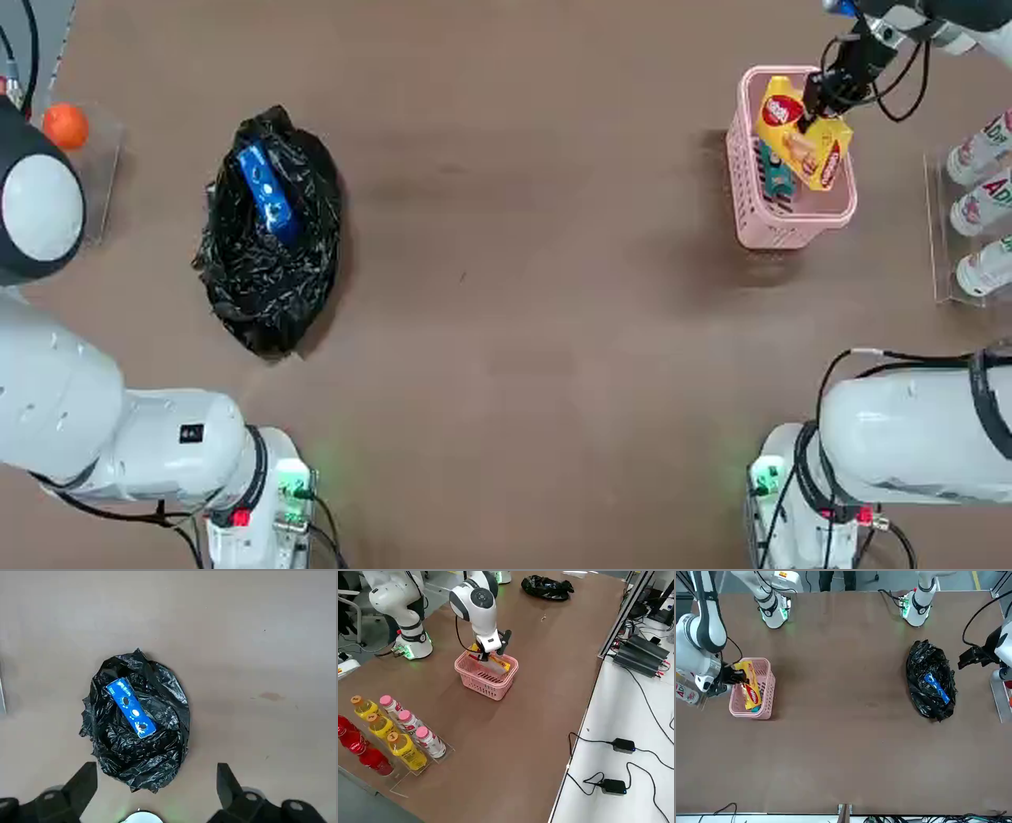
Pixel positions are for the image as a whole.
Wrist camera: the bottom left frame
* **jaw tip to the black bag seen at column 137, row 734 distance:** 0.428 meters
